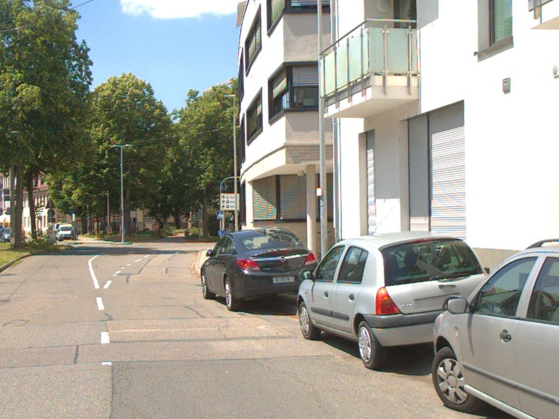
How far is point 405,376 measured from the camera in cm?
879

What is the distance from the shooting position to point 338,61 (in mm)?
17140

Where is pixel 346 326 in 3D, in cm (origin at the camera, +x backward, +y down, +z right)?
(-970, 134, 81)

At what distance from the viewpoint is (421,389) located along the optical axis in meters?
8.12

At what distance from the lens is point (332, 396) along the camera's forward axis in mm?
7681

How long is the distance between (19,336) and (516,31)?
8.69 metres

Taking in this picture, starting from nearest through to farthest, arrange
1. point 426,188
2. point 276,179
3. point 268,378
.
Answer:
point 268,378 → point 426,188 → point 276,179

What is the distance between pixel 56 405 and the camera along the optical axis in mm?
7137

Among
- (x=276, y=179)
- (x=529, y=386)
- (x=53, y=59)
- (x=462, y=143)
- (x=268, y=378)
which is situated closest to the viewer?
(x=529, y=386)

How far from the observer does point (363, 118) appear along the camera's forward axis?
18.1 m

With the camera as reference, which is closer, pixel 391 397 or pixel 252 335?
pixel 391 397

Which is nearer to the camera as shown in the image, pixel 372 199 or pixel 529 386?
pixel 529 386

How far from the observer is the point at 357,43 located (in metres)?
15.8

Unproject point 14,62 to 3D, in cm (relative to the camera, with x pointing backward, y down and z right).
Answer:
(-5002, -876, -1655)

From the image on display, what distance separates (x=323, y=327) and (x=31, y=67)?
146ft

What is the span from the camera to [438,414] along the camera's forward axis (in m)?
7.05

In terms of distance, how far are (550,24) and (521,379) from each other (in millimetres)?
5302

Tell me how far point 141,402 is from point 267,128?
22907mm

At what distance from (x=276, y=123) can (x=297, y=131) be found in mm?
1745

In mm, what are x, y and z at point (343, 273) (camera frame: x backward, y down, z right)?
(-10154, 773, 807)

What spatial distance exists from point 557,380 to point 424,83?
416 inches

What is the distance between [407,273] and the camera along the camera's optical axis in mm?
9022
